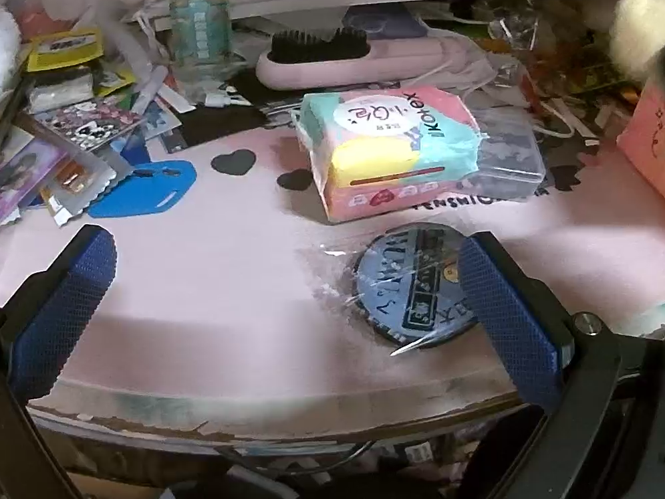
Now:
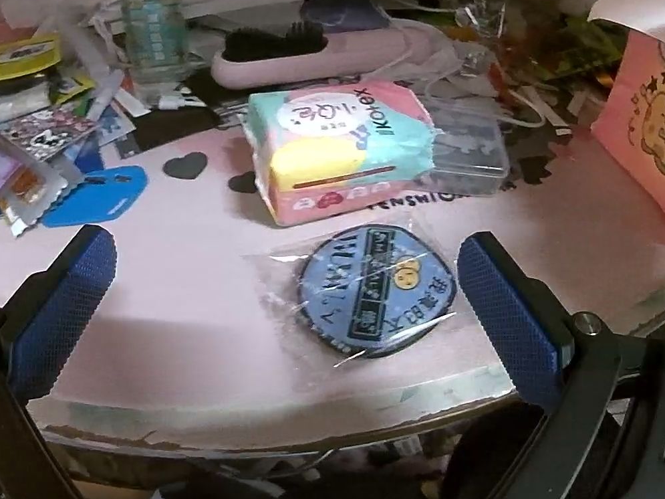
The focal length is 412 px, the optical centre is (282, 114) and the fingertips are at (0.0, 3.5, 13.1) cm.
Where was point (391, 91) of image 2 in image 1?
[439, 96]
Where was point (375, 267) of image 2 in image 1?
[427, 261]
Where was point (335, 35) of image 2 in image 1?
[378, 42]
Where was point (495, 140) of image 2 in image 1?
[531, 148]
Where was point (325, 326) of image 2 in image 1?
[380, 316]
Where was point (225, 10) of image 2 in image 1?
[271, 12]
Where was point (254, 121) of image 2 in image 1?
[309, 120]
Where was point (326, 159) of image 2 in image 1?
[382, 158]
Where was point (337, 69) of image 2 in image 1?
[379, 74]
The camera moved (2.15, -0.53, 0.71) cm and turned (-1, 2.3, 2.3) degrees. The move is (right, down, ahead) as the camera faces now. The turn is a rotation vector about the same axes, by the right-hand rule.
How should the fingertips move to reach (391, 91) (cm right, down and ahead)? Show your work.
Same point in image 1: (439, 96)
Lens distortion: too large to triangulate
Depth ≈ 22.9 cm
Right of the camera ≈ 6.3 cm
Down from the camera ≈ -1.3 cm
Offset = (right, down, depth) - fingertips = (6.3, -1.3, 22.9) - (0.0, 3.5, 13.1) = (6.3, -4.8, 9.8) cm
Between the fingers? no
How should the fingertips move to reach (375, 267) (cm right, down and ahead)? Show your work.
Same point in image 1: (427, 261)
Lens distortion: too large to triangulate
Depth ≈ 17.3 cm
Right of the camera ≈ 4.2 cm
Down from the camera ≈ 6.8 cm
Offset = (right, down, depth) - fingertips = (4.2, 6.8, 17.3) - (0.0, 3.5, 13.1) = (4.2, 3.3, 4.2) cm
Between the fingers? no
